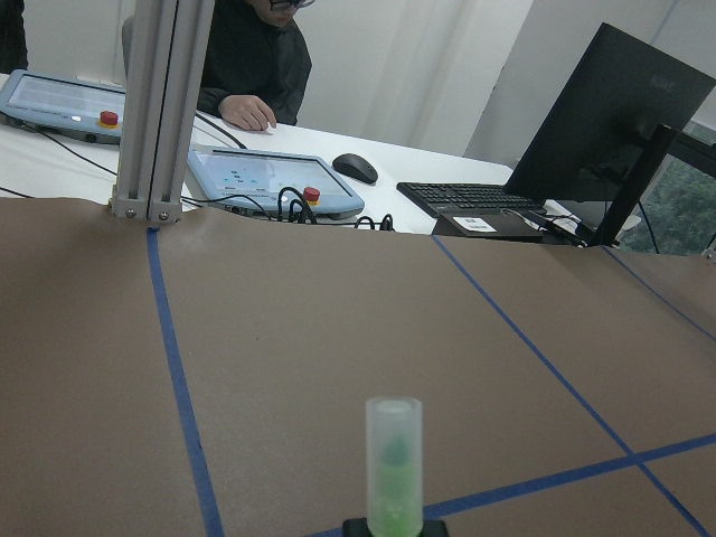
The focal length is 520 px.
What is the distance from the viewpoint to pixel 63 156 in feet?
2.730

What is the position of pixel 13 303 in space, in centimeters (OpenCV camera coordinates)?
(-26.8, 2.6, 40.3)

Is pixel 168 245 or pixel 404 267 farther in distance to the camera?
pixel 404 267

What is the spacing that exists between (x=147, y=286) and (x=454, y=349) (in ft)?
1.018

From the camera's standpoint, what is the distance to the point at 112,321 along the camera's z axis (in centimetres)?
42.1

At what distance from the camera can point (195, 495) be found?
32.2 centimetres

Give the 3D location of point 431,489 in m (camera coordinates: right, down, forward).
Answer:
(0.054, 0.163, 0.386)

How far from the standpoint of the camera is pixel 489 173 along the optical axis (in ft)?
5.065

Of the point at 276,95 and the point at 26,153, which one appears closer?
the point at 26,153

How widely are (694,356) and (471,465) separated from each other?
48.6cm

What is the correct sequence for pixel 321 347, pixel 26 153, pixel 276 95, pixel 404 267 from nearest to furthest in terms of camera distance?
pixel 321 347
pixel 404 267
pixel 26 153
pixel 276 95

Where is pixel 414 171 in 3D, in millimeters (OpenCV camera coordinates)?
(145, -255, 1336)

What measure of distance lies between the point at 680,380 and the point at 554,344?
0.179 metres

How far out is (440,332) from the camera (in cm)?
56.4

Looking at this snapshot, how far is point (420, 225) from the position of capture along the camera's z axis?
3.459 feet

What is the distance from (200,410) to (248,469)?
5.9 centimetres

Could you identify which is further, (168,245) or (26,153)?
(26,153)

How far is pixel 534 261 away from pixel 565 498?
45.7 centimetres

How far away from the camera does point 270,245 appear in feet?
1.963

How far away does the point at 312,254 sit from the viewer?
24.13 inches

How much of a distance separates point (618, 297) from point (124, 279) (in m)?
0.705

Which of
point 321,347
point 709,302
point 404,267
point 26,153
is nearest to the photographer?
point 321,347

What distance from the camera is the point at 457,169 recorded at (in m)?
1.480
